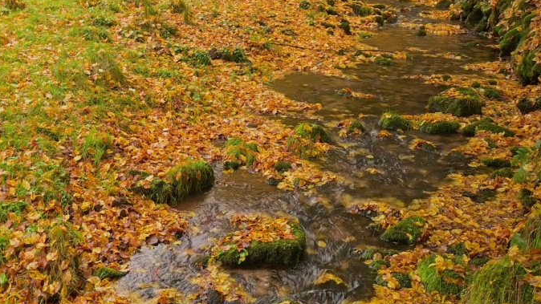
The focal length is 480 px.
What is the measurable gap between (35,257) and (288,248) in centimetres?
240

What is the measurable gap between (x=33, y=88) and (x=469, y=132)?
6.12 m

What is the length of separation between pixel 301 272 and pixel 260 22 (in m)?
7.79

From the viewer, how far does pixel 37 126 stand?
18.7 ft

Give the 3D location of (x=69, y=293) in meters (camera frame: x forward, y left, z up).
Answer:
(4.23, 1.82, -1.29)

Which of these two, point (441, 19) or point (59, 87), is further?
point (441, 19)

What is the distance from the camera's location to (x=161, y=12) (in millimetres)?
10341

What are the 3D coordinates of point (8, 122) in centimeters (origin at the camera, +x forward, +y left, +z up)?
(559, 330, 36)

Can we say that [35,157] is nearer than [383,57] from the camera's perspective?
Yes

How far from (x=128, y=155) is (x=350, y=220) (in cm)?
280

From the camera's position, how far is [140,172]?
5735 millimetres

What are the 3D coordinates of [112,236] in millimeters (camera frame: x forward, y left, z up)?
(4913, 1657, -882)

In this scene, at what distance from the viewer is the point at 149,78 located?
7759 millimetres

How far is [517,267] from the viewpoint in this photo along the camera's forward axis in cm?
384

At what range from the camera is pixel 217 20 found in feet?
35.6

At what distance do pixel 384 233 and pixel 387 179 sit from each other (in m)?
1.10

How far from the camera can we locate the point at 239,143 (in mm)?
6608

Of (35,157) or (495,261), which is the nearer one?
(495,261)

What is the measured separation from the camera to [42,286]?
13.6 ft

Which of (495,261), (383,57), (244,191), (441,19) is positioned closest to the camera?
(495,261)

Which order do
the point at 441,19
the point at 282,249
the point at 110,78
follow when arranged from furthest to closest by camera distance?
the point at 441,19 → the point at 110,78 → the point at 282,249

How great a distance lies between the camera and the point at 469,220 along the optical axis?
5.33 m

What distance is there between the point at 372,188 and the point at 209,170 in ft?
6.32
